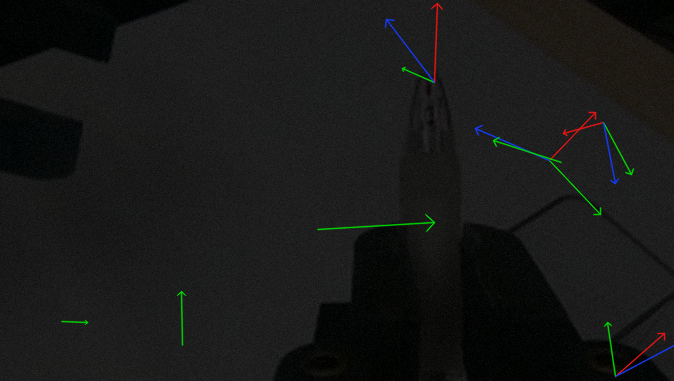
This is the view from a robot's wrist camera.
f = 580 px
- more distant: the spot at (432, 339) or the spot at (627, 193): the spot at (627, 193)
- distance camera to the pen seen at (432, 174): 0.100 m
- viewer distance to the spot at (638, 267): 0.271 m
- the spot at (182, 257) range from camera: 0.297 m
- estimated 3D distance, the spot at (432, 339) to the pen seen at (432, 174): 0.028 m
